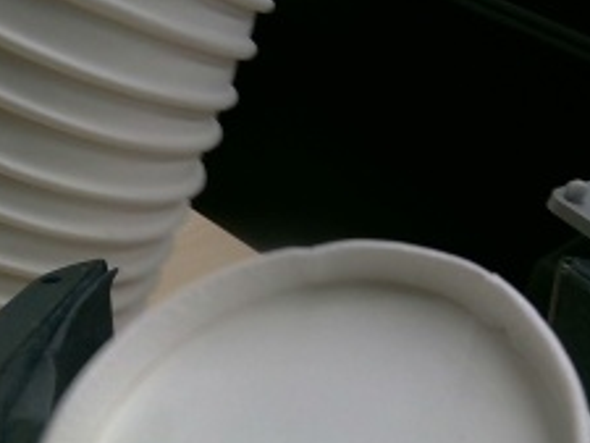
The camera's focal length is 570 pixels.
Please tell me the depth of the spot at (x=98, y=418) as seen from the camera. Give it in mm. Roughly 74mm
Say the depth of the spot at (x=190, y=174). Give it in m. Roughly 0.169m
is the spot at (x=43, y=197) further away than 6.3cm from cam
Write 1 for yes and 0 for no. 1
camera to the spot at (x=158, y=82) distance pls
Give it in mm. Roughly 144mm
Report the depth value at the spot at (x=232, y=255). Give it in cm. Roughly 58.1cm
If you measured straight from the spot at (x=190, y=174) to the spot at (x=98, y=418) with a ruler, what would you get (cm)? Roughly 10.3cm
